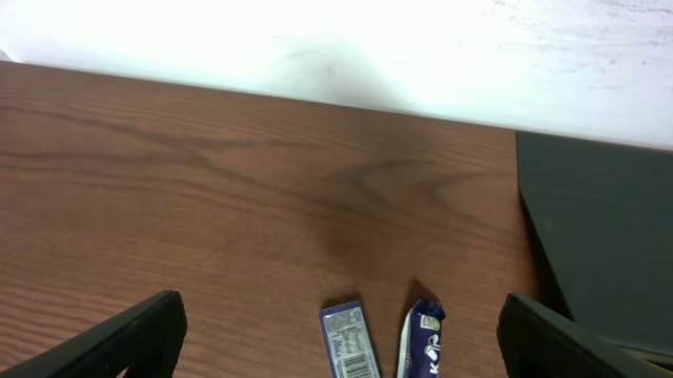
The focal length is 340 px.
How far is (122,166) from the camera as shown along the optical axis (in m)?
0.396

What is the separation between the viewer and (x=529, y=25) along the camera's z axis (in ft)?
1.106

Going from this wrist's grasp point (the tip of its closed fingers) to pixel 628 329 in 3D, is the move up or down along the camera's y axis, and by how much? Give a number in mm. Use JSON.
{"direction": "down", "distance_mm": 69}

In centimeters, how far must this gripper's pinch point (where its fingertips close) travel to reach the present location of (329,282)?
25.0

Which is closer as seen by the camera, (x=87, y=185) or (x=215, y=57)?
(x=87, y=185)

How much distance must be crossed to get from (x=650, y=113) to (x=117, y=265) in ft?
2.042

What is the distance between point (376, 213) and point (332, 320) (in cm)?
12.3

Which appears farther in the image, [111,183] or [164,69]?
[164,69]

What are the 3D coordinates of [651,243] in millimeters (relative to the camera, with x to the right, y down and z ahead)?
(299, 51, 323)

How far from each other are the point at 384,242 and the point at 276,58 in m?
0.265

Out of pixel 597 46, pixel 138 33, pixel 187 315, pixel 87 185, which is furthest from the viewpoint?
pixel 138 33

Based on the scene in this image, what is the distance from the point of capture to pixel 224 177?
38.9 cm

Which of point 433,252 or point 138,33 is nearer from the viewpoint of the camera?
point 433,252

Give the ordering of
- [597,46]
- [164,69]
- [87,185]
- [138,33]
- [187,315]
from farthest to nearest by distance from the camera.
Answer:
[164,69] > [138,33] > [87,185] > [597,46] > [187,315]

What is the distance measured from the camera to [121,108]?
0.434 metres

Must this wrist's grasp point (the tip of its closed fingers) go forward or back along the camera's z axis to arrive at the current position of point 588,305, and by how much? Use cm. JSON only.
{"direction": "forward", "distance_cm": 16.7}

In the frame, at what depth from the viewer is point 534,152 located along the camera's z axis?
15.83 inches

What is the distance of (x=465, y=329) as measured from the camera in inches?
12.55

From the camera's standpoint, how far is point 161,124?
1.385ft

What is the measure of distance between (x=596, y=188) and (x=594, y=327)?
195 mm

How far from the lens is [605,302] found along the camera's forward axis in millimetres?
264

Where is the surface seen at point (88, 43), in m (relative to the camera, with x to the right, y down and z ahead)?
(-0.343, -0.201, 0.463)

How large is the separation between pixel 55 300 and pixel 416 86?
1.500ft

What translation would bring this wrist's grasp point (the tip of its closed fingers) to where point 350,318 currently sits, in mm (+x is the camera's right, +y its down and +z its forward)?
(11, 80, 206)

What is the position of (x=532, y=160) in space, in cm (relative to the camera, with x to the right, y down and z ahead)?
(22.7, -3.5, 39.8)

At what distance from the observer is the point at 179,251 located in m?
0.351

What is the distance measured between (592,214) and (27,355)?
563 millimetres
